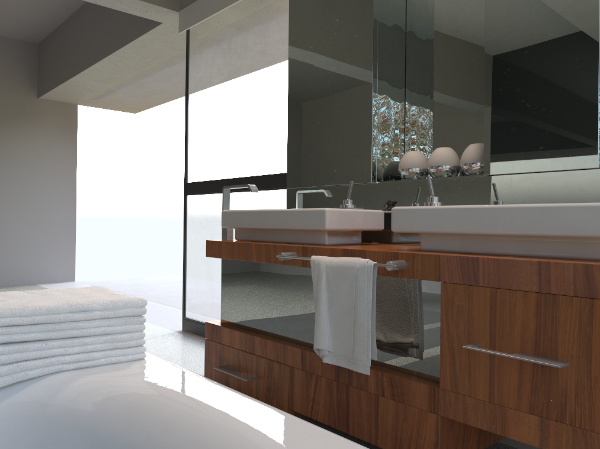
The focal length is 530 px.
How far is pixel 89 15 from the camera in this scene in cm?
518

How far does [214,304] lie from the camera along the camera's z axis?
29.4 feet

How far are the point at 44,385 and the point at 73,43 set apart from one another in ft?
17.8

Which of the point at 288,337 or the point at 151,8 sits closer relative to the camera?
the point at 288,337

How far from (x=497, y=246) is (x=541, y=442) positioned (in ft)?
1.75

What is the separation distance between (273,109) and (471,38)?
3398mm

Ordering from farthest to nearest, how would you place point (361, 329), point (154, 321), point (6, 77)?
point (6, 77), point (154, 321), point (361, 329)

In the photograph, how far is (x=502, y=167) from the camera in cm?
190

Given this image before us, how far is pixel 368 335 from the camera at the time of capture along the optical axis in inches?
65.5

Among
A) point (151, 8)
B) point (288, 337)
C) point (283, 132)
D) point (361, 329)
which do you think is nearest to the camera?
point (361, 329)

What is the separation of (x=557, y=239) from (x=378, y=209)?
39.5 inches

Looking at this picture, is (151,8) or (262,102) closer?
(151,8)

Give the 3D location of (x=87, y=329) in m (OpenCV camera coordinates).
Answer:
(-0.42, 0.21, 1.04)

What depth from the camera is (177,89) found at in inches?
236

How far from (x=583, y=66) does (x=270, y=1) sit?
729cm

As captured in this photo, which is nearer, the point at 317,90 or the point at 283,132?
the point at 317,90

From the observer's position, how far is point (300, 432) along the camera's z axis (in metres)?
0.73

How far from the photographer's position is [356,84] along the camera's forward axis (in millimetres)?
2441

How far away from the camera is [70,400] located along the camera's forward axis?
93 centimetres

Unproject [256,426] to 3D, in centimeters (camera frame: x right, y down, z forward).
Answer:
(-6, 29, 75)

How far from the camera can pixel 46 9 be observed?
5.45m

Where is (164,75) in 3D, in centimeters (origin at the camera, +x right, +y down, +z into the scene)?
(-140, -155, 542)

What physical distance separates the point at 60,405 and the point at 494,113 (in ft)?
5.50
